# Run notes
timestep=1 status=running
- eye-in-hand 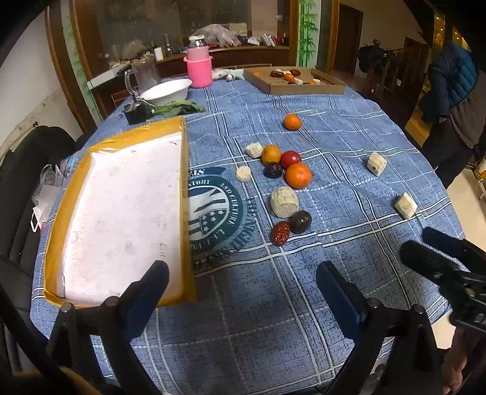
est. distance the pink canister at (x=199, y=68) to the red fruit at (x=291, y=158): 0.450 m.
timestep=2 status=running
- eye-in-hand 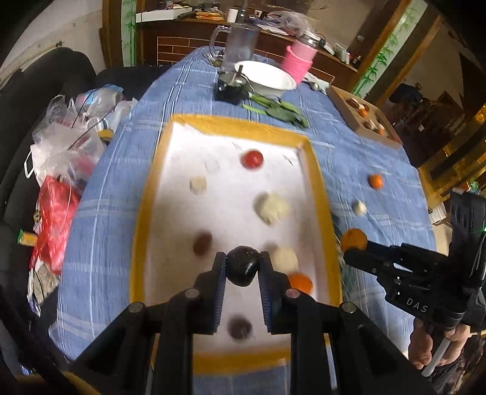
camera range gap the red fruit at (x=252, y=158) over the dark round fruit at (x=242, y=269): 0.152 m.
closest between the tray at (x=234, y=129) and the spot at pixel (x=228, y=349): The spot at pixel (x=228, y=349).
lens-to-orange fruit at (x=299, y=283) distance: 0.195 m.
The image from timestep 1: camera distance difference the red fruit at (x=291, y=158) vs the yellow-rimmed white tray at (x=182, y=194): 0.047 m.
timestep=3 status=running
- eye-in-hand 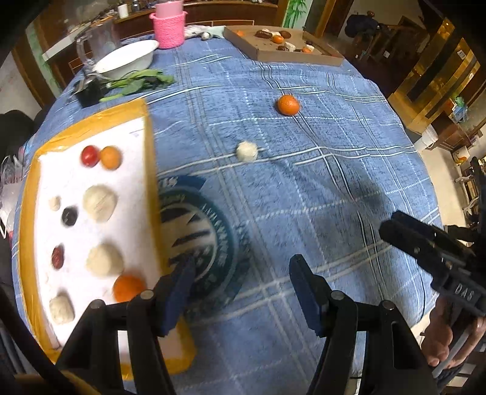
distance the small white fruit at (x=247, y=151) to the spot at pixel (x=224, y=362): 0.231 m.
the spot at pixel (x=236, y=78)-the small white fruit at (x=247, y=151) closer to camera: The small white fruit at (x=247, y=151).
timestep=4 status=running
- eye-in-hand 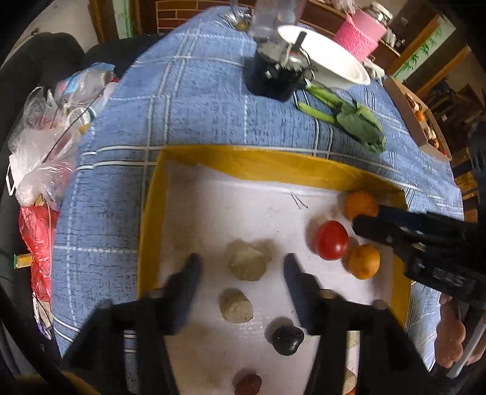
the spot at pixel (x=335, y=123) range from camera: 0.182 m.
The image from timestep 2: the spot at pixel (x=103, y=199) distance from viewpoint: 0.194 m.
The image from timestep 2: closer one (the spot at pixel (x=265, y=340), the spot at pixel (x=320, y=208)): The spot at pixel (x=265, y=340).
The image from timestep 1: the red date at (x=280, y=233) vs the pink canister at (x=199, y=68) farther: The pink canister.
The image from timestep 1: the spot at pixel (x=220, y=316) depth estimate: 0.159 m.
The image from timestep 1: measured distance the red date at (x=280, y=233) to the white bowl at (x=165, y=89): 0.518 m.
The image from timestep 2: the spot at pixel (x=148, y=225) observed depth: 0.195 m.
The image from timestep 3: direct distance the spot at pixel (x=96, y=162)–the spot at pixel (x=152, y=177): 0.105 m.
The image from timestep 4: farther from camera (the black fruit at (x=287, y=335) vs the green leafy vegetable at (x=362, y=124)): The green leafy vegetable.
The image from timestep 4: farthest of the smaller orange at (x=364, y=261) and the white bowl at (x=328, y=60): The white bowl.
